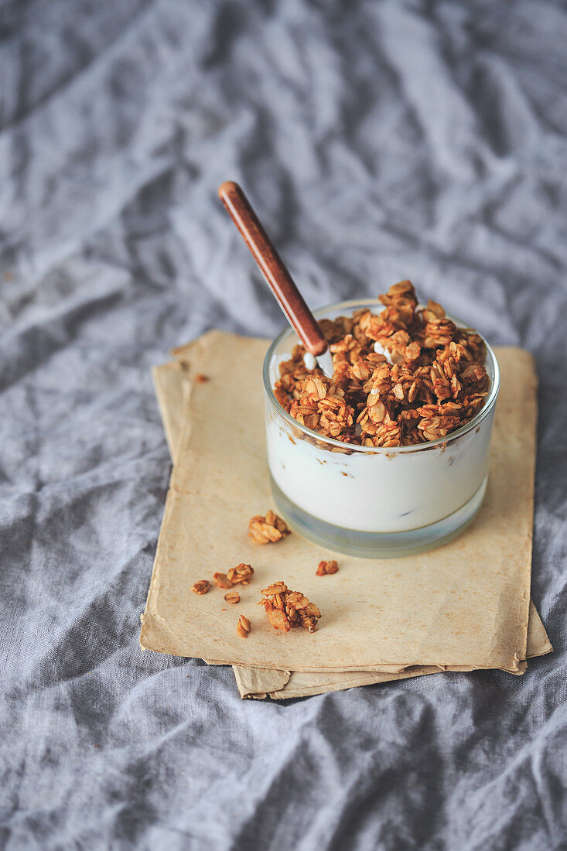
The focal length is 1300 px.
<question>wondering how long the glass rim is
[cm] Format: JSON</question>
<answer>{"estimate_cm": 9.4}</answer>
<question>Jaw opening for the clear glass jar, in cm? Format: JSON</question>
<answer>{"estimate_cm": 9.2}</answer>
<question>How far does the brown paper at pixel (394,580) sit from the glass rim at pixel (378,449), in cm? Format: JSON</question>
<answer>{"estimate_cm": 6.6}</answer>
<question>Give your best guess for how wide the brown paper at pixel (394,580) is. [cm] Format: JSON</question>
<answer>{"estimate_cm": 15.6}</answer>
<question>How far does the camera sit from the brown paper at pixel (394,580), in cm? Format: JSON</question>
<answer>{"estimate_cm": 54.8}</answer>
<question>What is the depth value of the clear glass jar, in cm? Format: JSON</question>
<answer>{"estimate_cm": 52.4}</answer>
